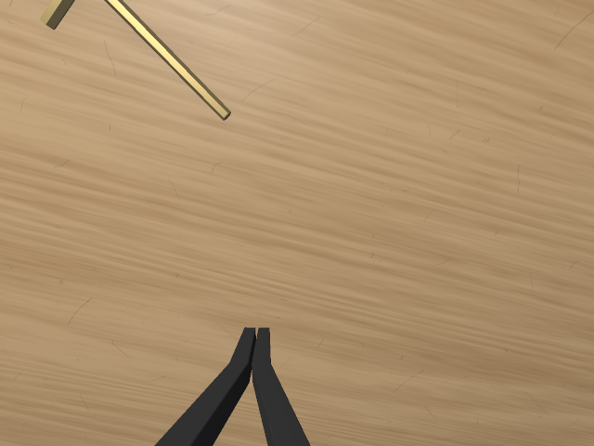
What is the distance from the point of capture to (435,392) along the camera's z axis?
0.20m

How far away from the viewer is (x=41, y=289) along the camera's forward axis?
168 mm

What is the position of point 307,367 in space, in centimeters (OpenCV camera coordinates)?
(0.7, 9.9, 18.7)

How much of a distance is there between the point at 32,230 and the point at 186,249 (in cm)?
8.7

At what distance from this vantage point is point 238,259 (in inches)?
6.46

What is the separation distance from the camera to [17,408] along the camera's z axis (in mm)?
193

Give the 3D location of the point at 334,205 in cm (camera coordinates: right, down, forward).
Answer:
(2.1, -1.0, 15.6)

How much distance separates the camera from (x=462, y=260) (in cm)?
16.6

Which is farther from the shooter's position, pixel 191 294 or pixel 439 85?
pixel 191 294

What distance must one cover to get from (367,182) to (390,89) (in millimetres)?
48

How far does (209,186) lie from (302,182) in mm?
52

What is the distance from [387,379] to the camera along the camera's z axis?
191mm

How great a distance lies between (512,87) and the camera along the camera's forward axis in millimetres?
140

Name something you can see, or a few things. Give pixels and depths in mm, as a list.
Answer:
- hex key [151, 40]: 127 mm

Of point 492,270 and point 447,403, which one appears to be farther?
point 447,403

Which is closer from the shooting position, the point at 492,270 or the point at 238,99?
the point at 238,99

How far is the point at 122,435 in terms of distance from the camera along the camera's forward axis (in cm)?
20.2

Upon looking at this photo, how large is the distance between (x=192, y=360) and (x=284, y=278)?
88mm
